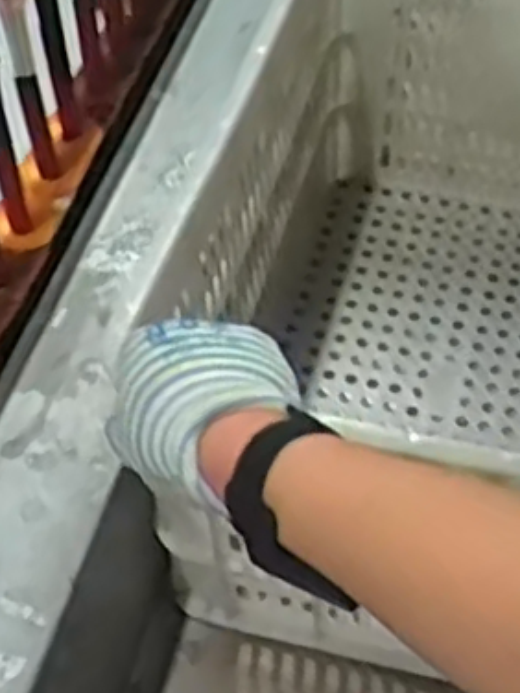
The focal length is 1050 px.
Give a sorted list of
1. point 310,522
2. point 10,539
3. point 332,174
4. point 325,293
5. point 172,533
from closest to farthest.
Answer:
1. point 310,522
2. point 10,539
3. point 172,533
4. point 325,293
5. point 332,174

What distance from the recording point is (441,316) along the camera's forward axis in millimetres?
1085

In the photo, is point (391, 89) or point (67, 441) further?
point (391, 89)

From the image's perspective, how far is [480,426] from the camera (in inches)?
38.25

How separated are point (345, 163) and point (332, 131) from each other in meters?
0.04

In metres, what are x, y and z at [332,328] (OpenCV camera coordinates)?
(0.073, -0.017, 1.051)

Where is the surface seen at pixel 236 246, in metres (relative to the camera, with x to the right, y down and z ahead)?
(-0.017, -0.077, 0.833)

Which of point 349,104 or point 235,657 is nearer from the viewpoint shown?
point 235,657

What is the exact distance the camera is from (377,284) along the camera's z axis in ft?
3.66

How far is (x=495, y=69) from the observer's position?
3.757 ft

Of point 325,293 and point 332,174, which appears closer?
point 325,293

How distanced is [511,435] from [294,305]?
251mm

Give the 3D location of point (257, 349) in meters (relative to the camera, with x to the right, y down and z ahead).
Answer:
(-0.001, 0.002, 0.571)

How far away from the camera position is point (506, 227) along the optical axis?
121.9 centimetres

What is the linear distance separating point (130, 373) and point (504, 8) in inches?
26.98

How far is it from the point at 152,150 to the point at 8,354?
28.1cm

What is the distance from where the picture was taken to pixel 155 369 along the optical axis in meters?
0.55

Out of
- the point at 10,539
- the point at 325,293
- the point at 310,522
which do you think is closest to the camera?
the point at 310,522

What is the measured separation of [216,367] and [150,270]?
0.14 m

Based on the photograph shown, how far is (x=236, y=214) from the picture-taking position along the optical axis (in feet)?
2.67

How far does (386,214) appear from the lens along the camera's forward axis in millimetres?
1213

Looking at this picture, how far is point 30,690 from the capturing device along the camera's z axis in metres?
0.59

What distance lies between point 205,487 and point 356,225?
722 millimetres
